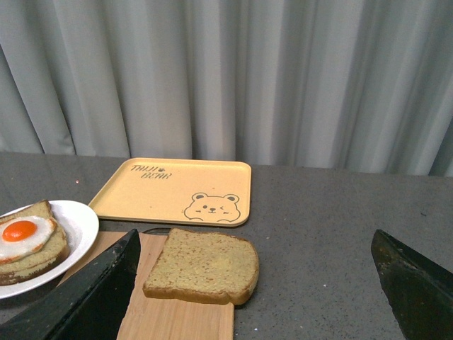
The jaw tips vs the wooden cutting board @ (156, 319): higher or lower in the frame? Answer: higher
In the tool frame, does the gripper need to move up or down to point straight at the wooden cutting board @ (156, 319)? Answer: down
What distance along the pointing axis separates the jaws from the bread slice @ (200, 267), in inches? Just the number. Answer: 7.7
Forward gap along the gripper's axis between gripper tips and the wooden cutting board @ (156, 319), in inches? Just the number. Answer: 5.1
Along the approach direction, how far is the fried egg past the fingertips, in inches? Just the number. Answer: 9.4
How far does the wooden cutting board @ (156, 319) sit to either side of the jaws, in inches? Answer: left by 3.7
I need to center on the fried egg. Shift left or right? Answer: left
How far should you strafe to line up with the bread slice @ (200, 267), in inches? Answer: left by 1.8
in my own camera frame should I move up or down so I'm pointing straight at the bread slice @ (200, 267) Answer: down
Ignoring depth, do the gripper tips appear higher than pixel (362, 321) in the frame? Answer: yes
